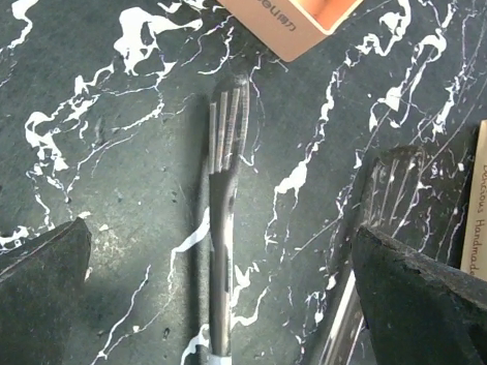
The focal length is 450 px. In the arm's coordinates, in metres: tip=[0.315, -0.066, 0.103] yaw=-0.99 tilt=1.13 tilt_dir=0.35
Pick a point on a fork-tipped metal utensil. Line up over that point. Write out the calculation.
Fork-tipped metal utensil: pixel (230, 104)
Going straight down, the gripper lands at: (144, 250)
Offset right in the image: about 0.048 m
Offset up in the image: about 0.087 m
Image right, in the arm's axes = (cos(yaw), sin(yaw)) = (cos(-0.99), sin(-0.99)) = (0.549, -0.836)
Image up, in the arm's axes = (-sin(yaw), cos(yaw)) = (0.836, 0.549)
Move = offset right * image right + offset up * image up = 0.048 * (0.549, -0.836) + 0.087 * (0.836, 0.549) = (0.099, 0.008) m
Goal = tip + move = (0.315, -0.066) + (0.099, 0.008) = (0.414, -0.058) m
Distance to move = sqrt(0.099^2 + 0.008^2) = 0.099 m
Already lined up (within 0.02 m)? 0.099 >= 0.02, so no
